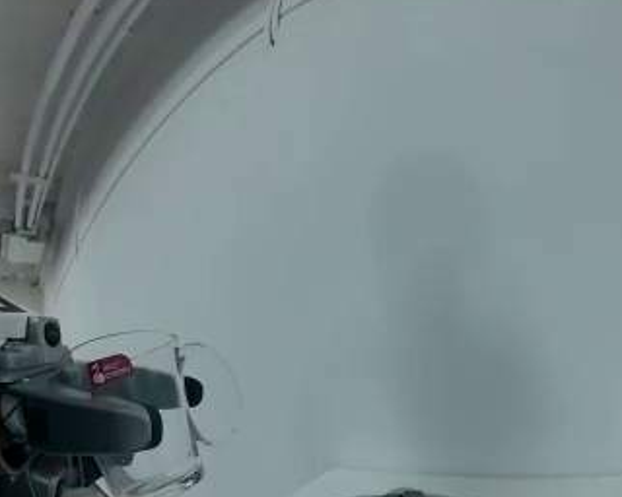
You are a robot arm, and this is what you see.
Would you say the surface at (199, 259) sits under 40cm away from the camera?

No

